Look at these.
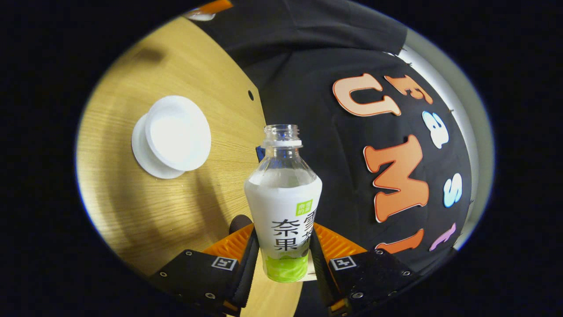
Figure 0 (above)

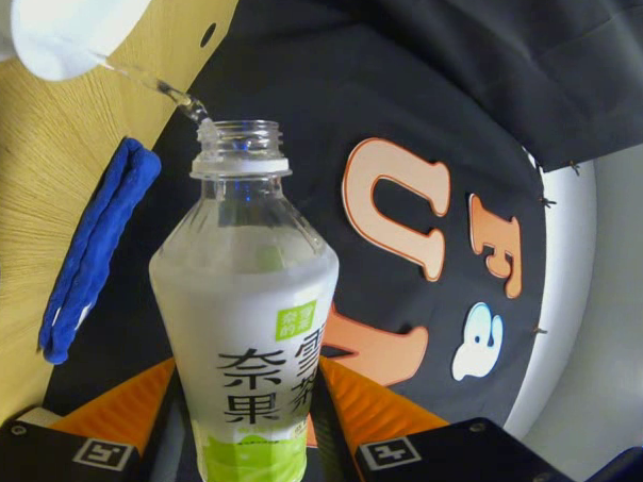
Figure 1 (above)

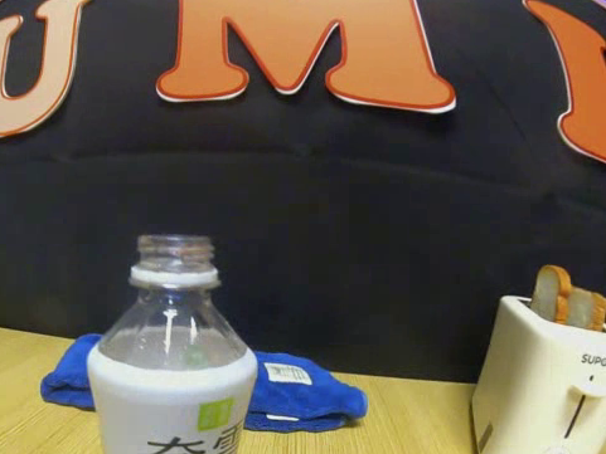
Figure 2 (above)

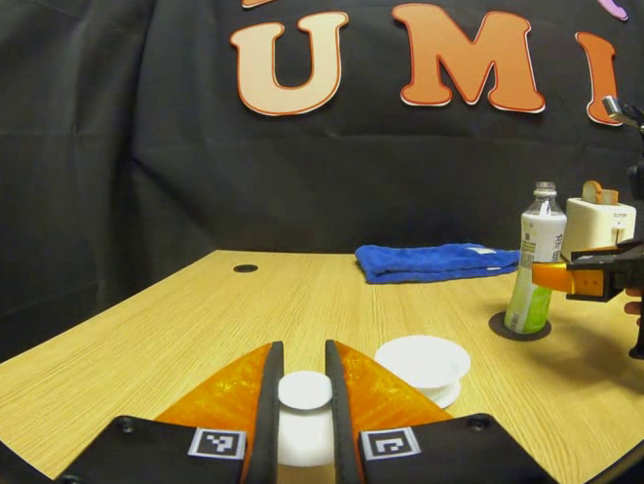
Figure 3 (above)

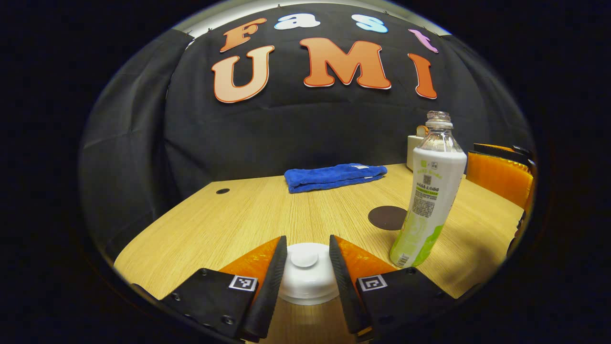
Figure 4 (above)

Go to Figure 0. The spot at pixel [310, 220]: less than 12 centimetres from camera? Yep
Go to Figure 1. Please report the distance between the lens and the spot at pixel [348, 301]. 58.6 centimetres, roughly.
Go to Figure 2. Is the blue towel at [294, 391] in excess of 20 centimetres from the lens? Yep
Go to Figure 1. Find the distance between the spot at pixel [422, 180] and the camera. Close to 72.4 centimetres.
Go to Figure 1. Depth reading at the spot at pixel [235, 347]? 8.5 centimetres, roughly.
